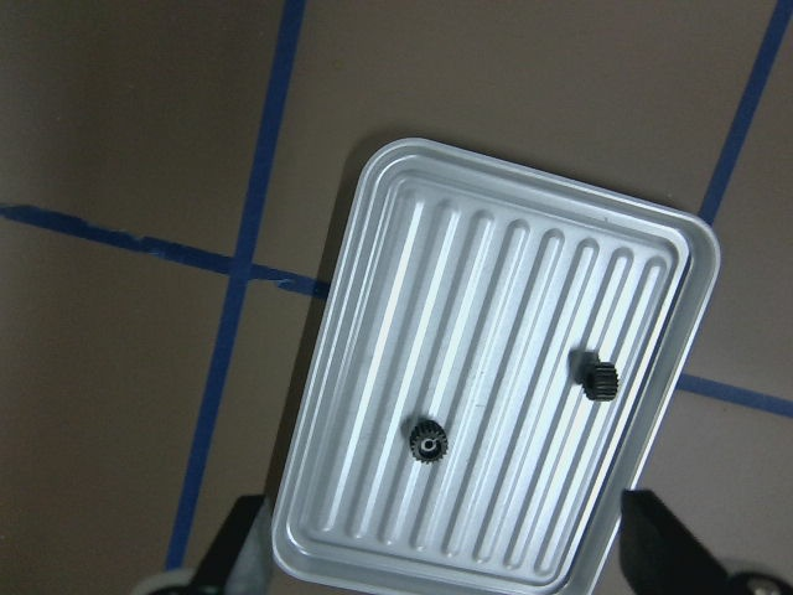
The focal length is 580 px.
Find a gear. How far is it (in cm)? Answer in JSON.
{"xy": [428, 436], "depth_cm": 32.3}
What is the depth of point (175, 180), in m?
0.30
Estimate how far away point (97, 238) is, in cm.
30.1
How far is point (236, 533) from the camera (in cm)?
12.4
